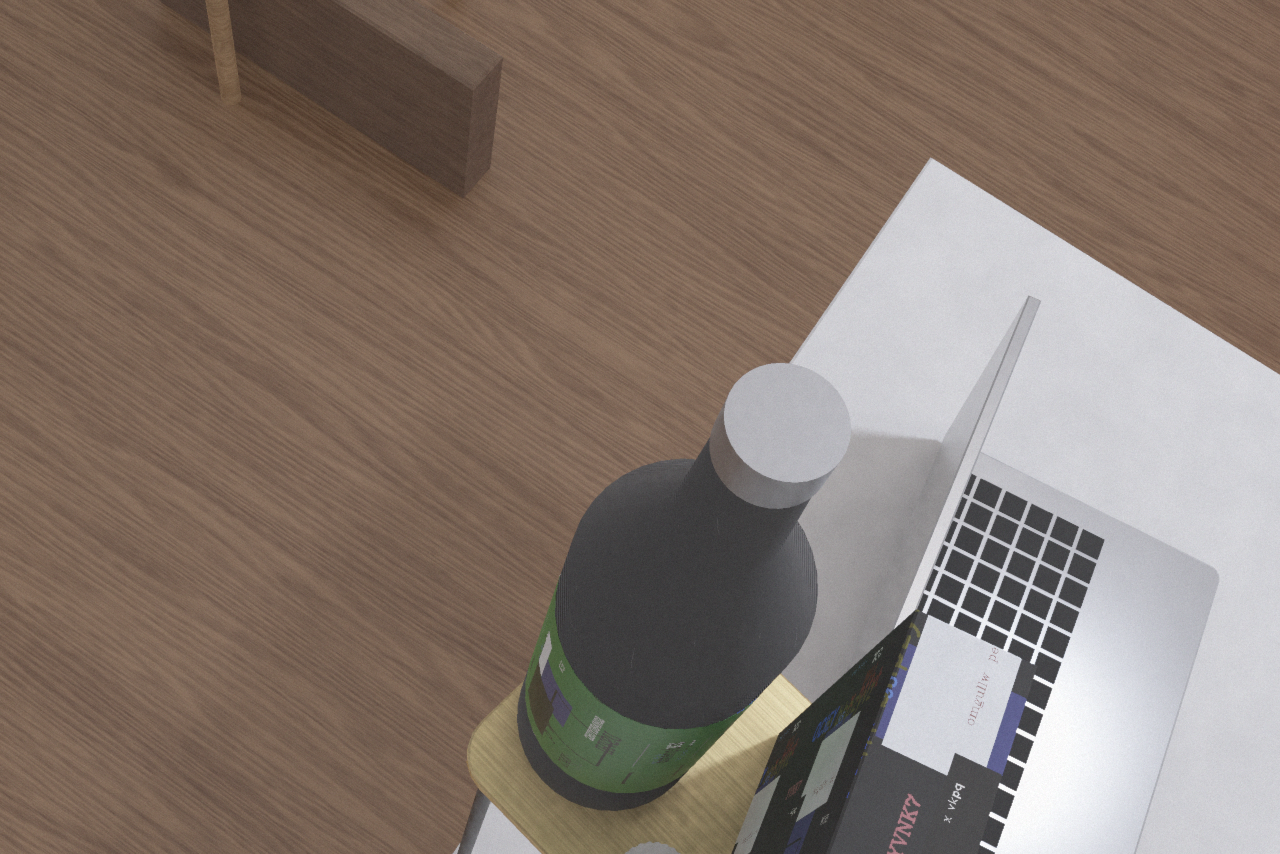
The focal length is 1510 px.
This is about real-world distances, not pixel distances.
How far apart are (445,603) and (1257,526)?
110.3cm

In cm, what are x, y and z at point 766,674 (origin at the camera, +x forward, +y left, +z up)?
(43.9, -3.7, -7.2)

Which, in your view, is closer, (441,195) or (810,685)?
(810,685)

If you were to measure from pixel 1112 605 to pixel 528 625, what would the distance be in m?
1.032

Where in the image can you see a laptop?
[1060,616]

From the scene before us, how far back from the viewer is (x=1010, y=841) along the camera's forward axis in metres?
0.924

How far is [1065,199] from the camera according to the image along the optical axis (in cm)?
231.5

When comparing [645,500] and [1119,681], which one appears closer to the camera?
[645,500]

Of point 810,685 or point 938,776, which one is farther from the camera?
point 810,685

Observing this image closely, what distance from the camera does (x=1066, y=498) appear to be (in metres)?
1.025

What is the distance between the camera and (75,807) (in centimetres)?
174.7

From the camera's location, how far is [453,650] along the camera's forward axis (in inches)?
74.36

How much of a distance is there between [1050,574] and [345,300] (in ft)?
4.209

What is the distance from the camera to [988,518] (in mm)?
1008

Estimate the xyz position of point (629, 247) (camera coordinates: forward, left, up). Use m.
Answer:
(2.161, 0.015, 0.256)

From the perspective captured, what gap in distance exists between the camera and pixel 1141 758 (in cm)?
95.9

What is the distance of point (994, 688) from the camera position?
1.506ft

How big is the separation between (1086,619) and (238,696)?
1157mm
